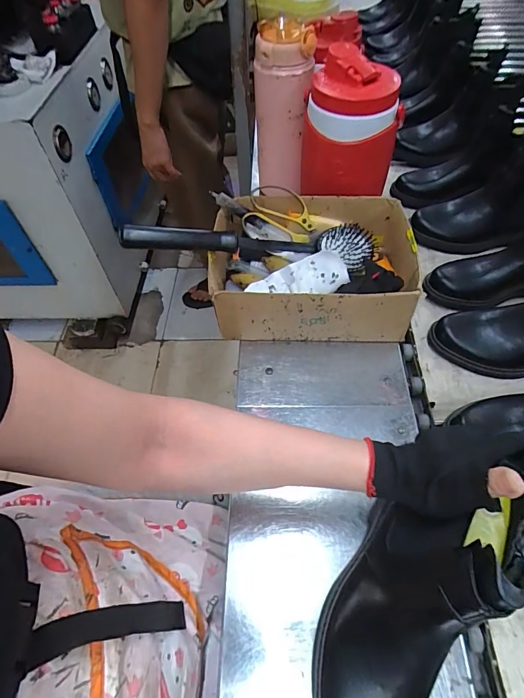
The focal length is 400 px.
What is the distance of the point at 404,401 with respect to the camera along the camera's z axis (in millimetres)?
516

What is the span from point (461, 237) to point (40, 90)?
1061mm

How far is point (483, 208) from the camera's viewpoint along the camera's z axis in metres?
0.668

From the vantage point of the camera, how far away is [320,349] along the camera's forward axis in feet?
1.885

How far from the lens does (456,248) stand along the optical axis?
69.8 cm

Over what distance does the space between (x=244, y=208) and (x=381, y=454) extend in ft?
1.355

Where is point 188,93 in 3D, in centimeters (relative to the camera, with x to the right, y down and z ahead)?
(-17.1, -59.6, 92.3)

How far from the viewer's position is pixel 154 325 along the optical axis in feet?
5.094

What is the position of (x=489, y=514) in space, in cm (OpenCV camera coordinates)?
(17.7, 12.8, 30.7)

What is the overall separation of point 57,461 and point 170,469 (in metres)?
0.090

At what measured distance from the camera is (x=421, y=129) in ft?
2.715

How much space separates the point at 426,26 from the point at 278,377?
101.7cm

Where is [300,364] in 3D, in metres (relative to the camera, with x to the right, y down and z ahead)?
(0.054, 0.022, 0.562)

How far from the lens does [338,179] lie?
2.051 feet

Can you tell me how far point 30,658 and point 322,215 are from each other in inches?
23.25

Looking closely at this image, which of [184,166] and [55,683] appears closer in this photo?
[55,683]

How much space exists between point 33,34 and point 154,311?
915 mm

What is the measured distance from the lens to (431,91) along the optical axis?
0.866 m

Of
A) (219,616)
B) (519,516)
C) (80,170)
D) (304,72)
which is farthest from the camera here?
(80,170)

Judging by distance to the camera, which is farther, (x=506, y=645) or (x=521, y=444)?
(x=506, y=645)

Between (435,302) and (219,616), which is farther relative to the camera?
(435,302)

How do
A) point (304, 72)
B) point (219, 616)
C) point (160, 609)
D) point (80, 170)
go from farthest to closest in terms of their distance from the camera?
point (80, 170)
point (304, 72)
point (219, 616)
point (160, 609)

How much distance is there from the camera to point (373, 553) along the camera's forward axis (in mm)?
367
